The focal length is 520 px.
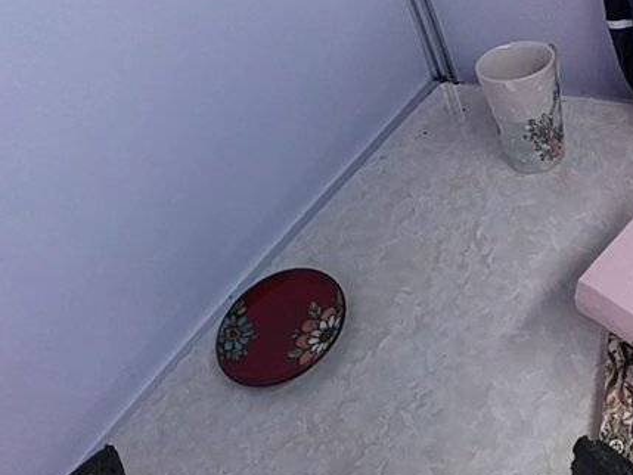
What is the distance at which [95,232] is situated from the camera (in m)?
0.543

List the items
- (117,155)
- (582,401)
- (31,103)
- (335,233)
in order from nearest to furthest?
(582,401) < (31,103) < (117,155) < (335,233)

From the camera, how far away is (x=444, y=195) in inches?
24.82

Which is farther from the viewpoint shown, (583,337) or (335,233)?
(335,233)

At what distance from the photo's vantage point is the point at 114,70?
20.21 inches

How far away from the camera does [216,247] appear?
0.657 m

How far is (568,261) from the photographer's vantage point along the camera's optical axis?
1.577ft

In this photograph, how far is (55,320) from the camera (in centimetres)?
53.0

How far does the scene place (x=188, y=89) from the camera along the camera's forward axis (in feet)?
1.903

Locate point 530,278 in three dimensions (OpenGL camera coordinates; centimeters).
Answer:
(21.3, -4.1, -49.0)

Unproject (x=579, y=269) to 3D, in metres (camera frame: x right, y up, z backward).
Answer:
(0.258, -0.033, -0.468)

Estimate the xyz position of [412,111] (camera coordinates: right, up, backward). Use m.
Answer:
(0.153, 0.202, -0.811)

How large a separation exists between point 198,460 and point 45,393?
0.201 m

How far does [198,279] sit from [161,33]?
11.93 inches

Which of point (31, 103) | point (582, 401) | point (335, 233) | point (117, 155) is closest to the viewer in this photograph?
point (582, 401)

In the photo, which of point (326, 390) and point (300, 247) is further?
point (300, 247)

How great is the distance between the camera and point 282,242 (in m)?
0.712

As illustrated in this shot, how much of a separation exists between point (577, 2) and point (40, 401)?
0.861 m

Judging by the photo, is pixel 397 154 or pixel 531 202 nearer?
pixel 531 202

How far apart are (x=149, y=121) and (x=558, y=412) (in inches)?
19.91

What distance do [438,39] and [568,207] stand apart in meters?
0.441

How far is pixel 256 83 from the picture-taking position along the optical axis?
640mm

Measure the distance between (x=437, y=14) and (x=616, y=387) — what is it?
67.0 cm
